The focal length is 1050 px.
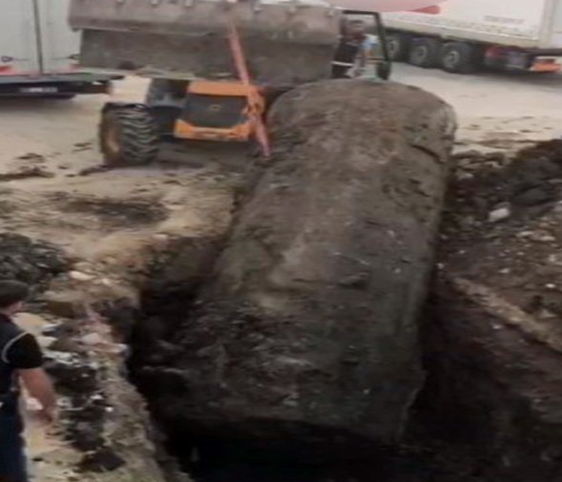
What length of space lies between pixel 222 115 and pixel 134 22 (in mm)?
1490

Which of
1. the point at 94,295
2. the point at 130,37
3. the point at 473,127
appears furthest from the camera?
the point at 473,127

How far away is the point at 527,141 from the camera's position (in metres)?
13.8

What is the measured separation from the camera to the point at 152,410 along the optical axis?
27.6 ft

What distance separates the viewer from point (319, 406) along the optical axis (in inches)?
316

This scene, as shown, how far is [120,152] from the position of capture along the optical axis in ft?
40.1

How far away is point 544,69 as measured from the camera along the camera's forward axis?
20206mm

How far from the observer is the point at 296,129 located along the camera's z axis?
10.0m

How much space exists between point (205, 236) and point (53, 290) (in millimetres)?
1892

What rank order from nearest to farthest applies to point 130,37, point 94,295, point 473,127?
1. point 94,295
2. point 130,37
3. point 473,127

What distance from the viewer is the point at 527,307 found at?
8.62 meters

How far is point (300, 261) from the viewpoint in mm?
8543

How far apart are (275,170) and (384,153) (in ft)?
3.39

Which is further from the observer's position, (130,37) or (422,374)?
(130,37)

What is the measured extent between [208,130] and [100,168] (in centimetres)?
147

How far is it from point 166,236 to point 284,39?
3.07m

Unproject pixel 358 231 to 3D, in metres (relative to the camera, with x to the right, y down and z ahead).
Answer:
(0.64, -0.08, 8.70)

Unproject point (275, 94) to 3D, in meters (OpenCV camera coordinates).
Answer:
(-0.06, -1.66, 11.87)

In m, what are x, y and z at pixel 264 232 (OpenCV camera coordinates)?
(-0.14, -0.07, 8.96)

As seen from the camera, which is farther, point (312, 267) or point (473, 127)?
point (473, 127)

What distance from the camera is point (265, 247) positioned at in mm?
8815

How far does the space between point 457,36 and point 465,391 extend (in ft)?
45.3

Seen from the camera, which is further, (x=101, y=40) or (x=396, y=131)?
(x=101, y=40)
